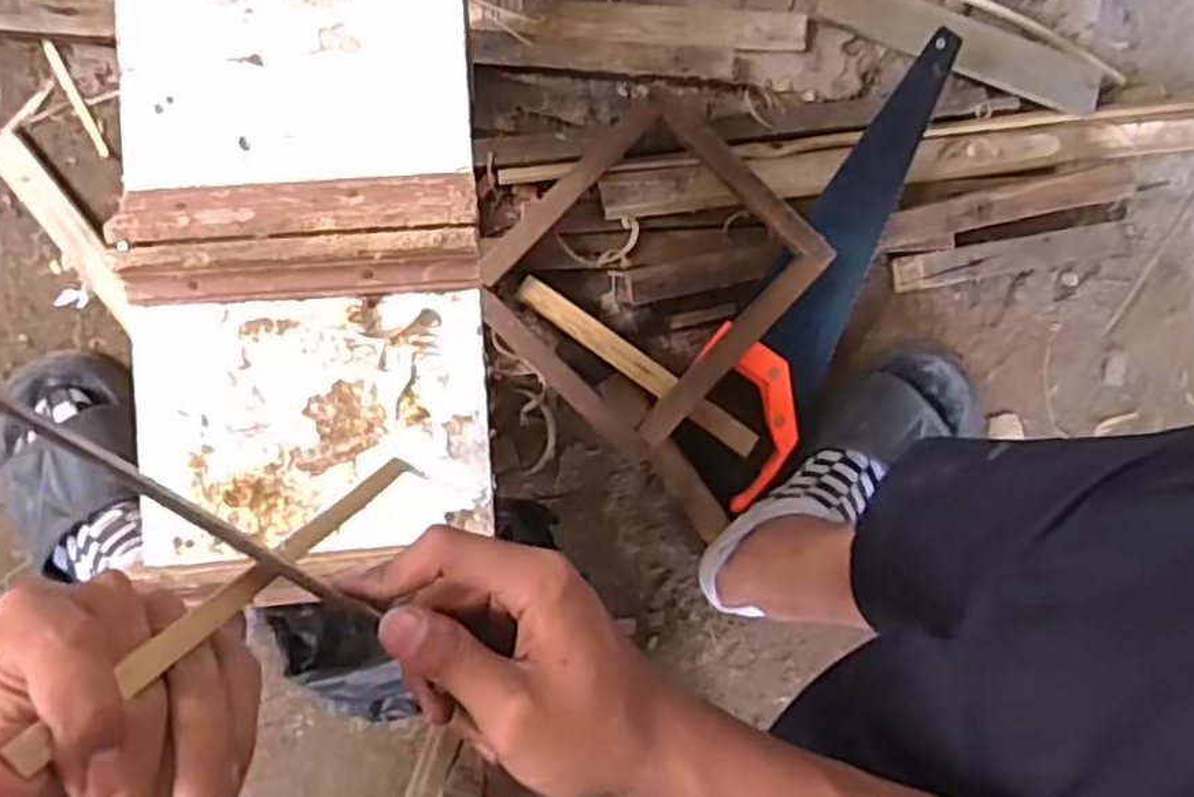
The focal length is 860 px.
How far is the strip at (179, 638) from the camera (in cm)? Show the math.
Edge pixels: (10, 766), (402, 461)
Physical span: about 19.3 cm
Span in the image = sqrt((402 - 10)^2 + (766 - 461)^2) = 497 px
Distance = focal length * physical span / span in the image = 860 * 19.3 / 497 = 33.4 cm
